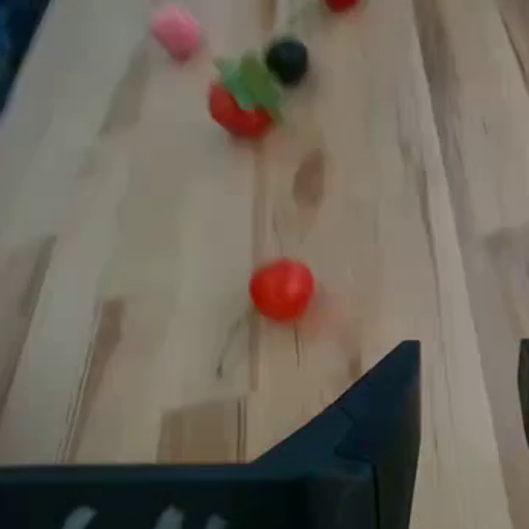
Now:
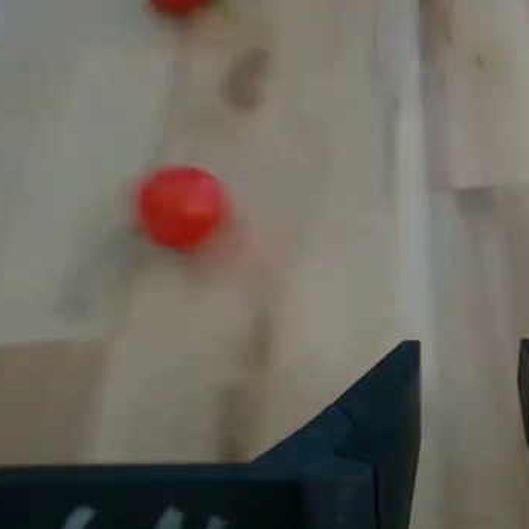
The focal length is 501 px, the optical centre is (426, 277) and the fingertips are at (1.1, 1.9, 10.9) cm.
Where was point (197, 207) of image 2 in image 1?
[293, 287]
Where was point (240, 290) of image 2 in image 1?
[331, 346]
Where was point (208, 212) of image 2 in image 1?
[302, 290]
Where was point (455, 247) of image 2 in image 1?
[487, 284]
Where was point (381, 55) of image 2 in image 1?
[407, 138]
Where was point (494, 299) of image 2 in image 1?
[523, 321]
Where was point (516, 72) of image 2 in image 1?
[516, 131]
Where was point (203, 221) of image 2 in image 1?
[299, 298]
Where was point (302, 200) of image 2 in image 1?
[367, 268]
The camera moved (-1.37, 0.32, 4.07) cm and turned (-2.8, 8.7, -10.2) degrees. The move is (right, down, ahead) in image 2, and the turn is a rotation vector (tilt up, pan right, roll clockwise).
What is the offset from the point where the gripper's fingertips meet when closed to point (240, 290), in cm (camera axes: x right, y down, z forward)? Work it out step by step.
Same point in image 1: (331, 346)
Lens distortion: small
With the camera's turn undone = (331, 346) rotated by (2.8, -8.7, 10.2) degrees = (241, 298)
Shift in y = 298 − 290 = 8 px, too small to triangulate
Depth ≈ 14.2 cm
Right of the camera = (x − centre x) × depth / focal length = (240 − 426) × 14.2 / 501 = -5.3 cm
Down from the camera = (y − centre y) × depth / focal length = (290 − 277) × 14.2 / 501 = 0.4 cm
From the fingertips = (right, down, depth) − fingertips = (-5.3, 0.4, 14.2) − (1.1, 1.9, 10.9) = (-6.4, -1.5, 3.3) cm
Is that point where the fingertips would close? no
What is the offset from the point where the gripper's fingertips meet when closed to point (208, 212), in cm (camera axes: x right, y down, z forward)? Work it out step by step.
Same point in image 1: (302, 290)
Lens distortion: small
With the camera's turn undone = (302, 290) rotated by (2.8, -8.7, 10.2) degrees = (220, 235)
Shift in y = 235 − 212 = 23 px
Pixels from centre = 235 − 277 = -42 px
Depth = (focal length × move down − pixels from centre × move ahead) / shift = (501 × 0.32 − (-42) × 4.07) / 23 = (160.32 − (-170.94)) / 23 = 331.26 / 23 = 14.4 cm
Right of the camera = (x − centre x) × depth / focal length = (208 − 426) × 14.4 / 501 = -6.3 cm
Down from the camera = (y − centre y) × depth / focal length = (212 − 277) × 14.4 / 501 = -1.9 cm
From the fingertips = (right, down, depth) − fingertips = (-6.3, -1.9, 14.4) − (1.1, 1.9, 10.9) = (-7.4, -3.8, 3.5) cm
Is that point where the fingertips would close? no
